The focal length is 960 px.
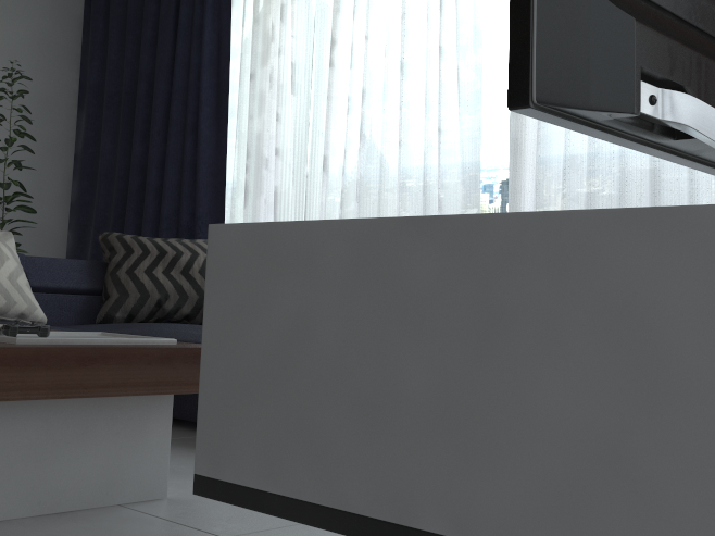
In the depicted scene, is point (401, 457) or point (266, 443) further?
point (266, 443)

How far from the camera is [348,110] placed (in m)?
4.92

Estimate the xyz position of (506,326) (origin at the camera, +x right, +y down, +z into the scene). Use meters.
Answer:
(0.08, 0.03, 0.56)

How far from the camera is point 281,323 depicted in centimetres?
68

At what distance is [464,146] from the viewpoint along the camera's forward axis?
14.6 feet

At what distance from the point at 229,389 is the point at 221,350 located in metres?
0.03

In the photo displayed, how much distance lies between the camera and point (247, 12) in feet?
18.1

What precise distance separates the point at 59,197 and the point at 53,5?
1322mm

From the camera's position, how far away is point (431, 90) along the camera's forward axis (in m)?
4.59

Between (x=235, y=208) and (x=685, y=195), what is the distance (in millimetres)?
2615

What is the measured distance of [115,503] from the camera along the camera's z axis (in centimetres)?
209

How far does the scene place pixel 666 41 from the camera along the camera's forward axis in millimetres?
737

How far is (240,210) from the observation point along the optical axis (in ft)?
18.0

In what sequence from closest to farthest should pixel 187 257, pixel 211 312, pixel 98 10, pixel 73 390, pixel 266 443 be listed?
pixel 266 443
pixel 211 312
pixel 73 390
pixel 187 257
pixel 98 10

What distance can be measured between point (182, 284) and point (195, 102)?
5.70ft

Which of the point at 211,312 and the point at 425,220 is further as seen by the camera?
the point at 211,312

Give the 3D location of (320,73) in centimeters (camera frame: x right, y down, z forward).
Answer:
(-20, -104, 509)

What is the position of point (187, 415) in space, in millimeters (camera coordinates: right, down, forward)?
(-585, 504, 3326)

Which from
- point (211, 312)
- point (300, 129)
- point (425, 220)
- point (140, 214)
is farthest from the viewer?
point (140, 214)

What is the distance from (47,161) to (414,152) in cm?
293

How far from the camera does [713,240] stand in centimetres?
48

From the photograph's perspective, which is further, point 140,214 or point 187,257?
point 140,214

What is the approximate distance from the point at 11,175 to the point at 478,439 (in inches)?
241
